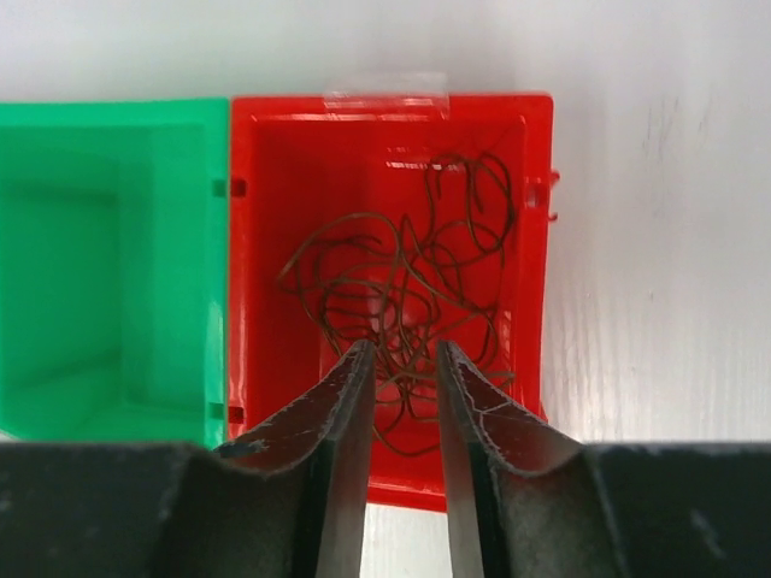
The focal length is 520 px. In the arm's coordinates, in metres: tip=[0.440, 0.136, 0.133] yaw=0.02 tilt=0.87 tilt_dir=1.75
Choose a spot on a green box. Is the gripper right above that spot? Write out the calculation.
Green box: at (100, 175)
Where the gripper would land: (448, 316)
Gap right in the image: about -0.180 m
Gap up in the image: about 0.073 m
Image right, in the arm's axes = (cos(yaw), sin(yaw)) = (cos(0.02), sin(0.02)) = (1.000, 0.020)
Image up, in the arm's axes = (-sin(yaw), cos(yaw)) = (-0.020, 1.000)
Move = gap right * image right + gap up * image up = -0.180 * (1.000, 0.020) + 0.073 * (-0.020, 1.000) = (-0.181, 0.069) m
Target = tip + move = (0.440, 0.136) + (-0.181, 0.069) = (0.259, 0.205) m
Length of the move = sqrt((-0.181)^2 + 0.069^2) = 0.194 m
Lined up (within 0.02 m)? 0.194 >= 0.02, so no
